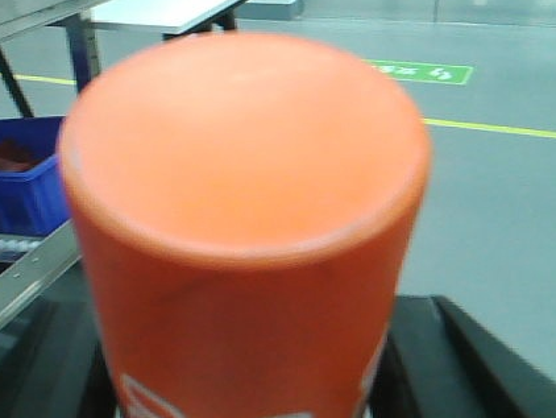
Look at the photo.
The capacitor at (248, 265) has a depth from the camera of 7.1 cm.
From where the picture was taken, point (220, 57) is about 9.2 cm away.
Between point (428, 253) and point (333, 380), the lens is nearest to point (333, 380).
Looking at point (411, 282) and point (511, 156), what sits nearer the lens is point (411, 282).
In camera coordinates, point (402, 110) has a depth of 8.7 cm.
